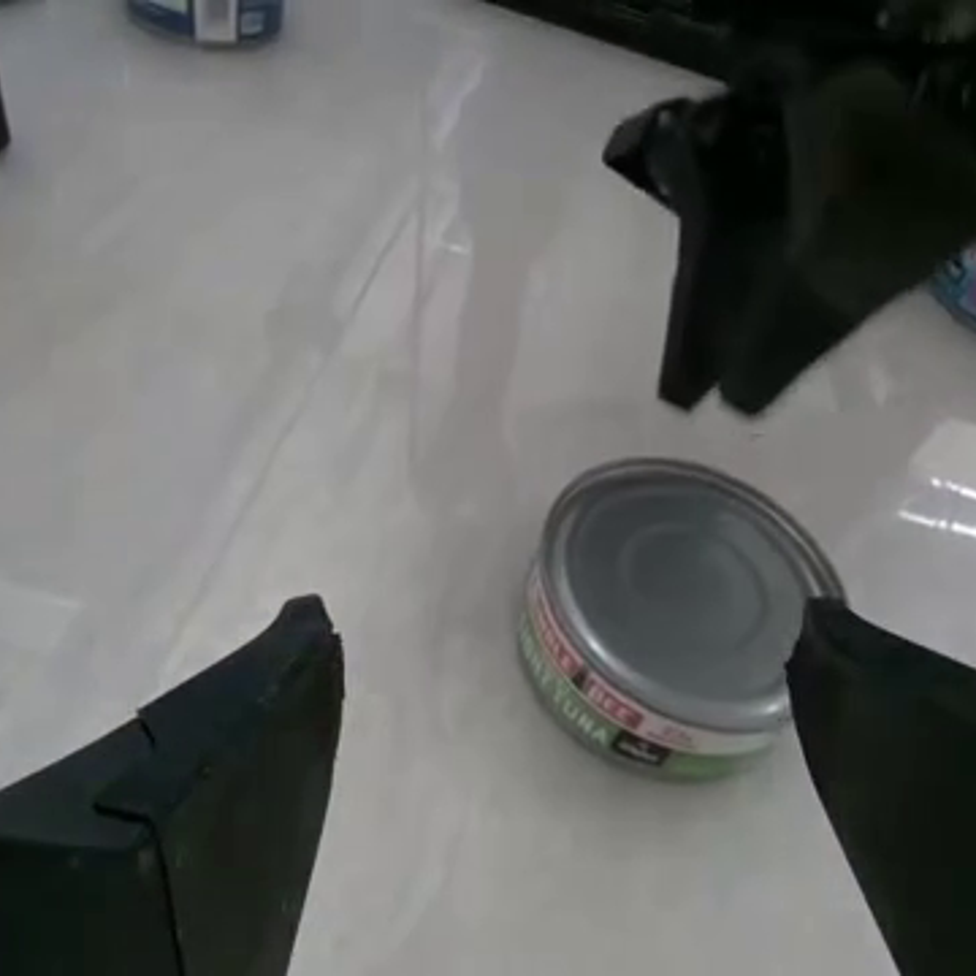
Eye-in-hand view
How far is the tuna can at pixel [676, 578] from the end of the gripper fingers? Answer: The fingertips are 5.1 inches from the tuna can at pixel [676, 578].
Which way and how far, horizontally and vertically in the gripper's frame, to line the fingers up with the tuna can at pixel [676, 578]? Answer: Aligning the claw with the tuna can at pixel [676, 578] in gripper coordinates takes 1.6 inches to the right and 1.7 inches down.
